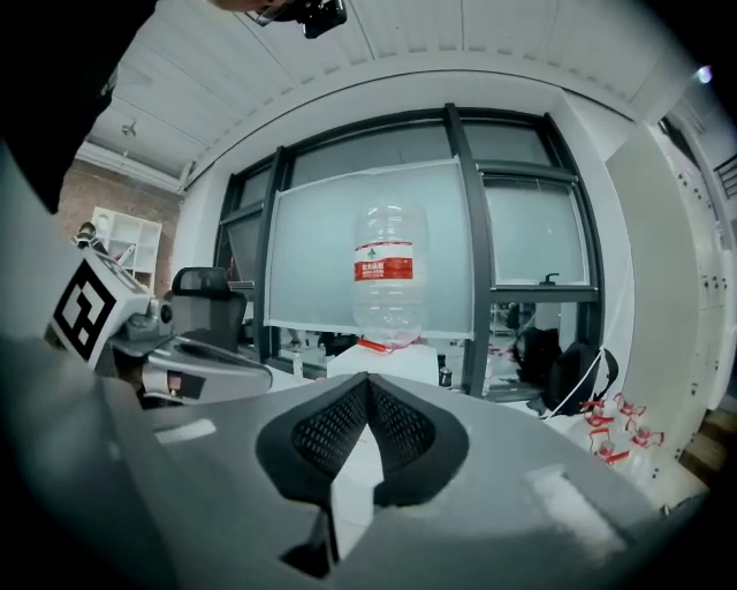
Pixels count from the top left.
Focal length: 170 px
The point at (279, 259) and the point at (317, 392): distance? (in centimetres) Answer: 155.5
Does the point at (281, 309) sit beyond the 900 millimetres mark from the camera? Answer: yes
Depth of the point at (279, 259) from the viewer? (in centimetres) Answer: 139.8
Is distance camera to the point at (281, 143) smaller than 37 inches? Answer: no
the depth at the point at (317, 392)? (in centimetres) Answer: 7.5
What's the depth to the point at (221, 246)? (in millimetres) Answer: 1667
